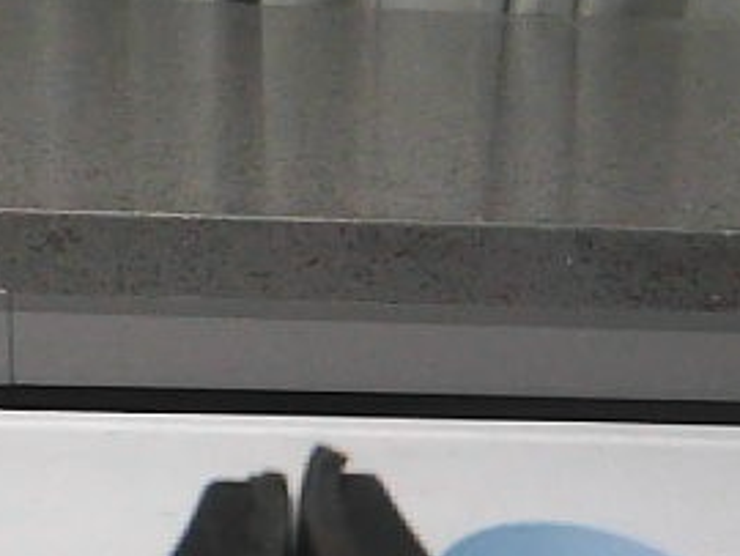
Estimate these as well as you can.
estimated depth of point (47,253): 584 millimeters
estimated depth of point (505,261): 605 millimeters
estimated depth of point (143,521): 522 millimeters
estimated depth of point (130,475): 555 millimeters
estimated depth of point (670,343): 628 millimeters
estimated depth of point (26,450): 569 millimeters
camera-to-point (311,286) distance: 602 millimeters
